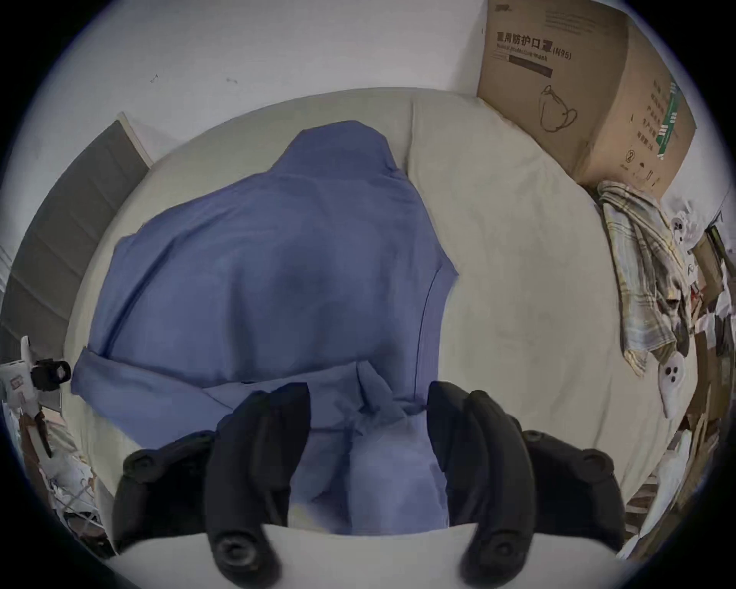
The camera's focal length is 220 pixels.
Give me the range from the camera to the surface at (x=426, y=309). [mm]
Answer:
174 millimetres
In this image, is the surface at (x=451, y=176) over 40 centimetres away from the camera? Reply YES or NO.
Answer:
NO
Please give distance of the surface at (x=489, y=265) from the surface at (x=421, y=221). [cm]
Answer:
8.4 centimetres
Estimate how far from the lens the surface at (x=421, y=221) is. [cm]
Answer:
21.7 centimetres
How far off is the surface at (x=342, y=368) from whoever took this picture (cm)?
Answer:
16.6 centimetres
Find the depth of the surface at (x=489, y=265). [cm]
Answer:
19.3 centimetres
